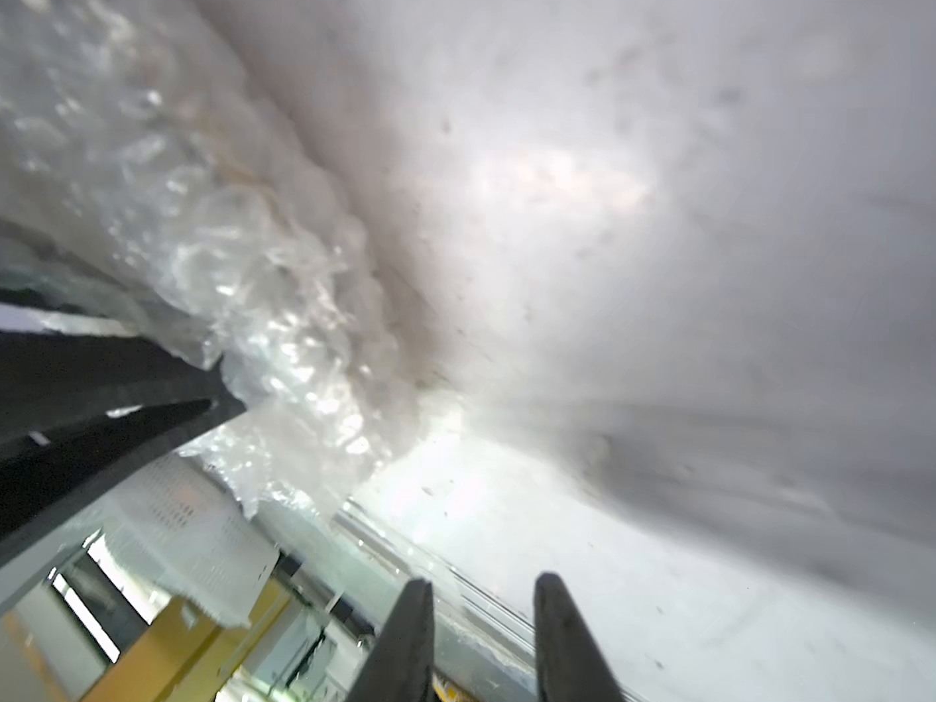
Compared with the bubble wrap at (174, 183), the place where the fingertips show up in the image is lower.
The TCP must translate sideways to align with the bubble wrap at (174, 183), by 4.3 centimeters left.
